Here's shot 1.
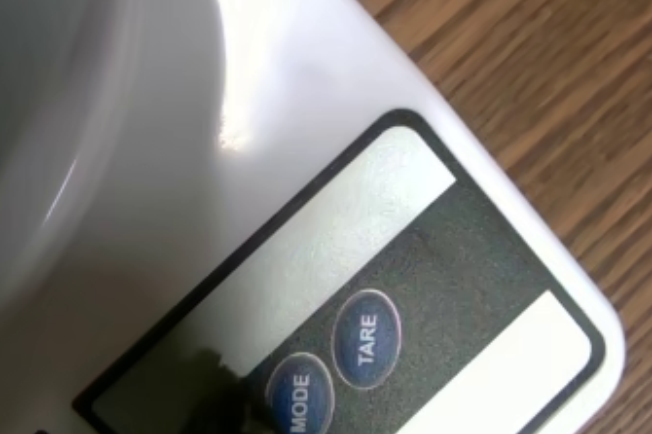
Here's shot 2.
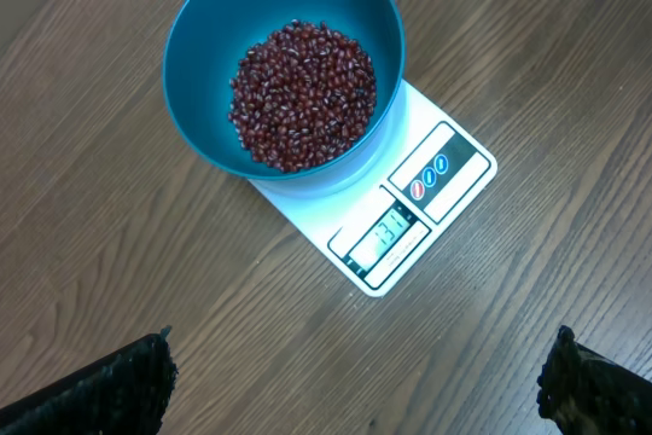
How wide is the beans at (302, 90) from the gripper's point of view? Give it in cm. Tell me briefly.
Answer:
Something like 12.4 cm.
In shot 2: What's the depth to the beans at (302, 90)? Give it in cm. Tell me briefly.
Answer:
It's about 30.6 cm away.
